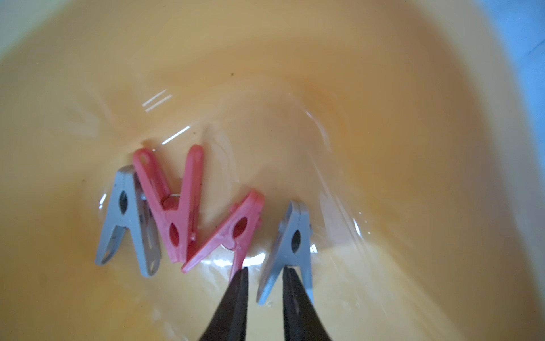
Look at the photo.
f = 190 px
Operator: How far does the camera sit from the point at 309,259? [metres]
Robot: 0.096 metres
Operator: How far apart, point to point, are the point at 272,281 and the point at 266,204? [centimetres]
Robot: 3.6 centimetres
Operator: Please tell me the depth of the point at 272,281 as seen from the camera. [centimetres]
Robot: 9.7 centimetres
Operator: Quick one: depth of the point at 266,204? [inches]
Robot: 4.0 inches
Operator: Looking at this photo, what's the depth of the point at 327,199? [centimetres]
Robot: 9.8 centimetres
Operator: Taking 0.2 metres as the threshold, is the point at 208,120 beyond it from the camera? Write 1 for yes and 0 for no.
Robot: 0
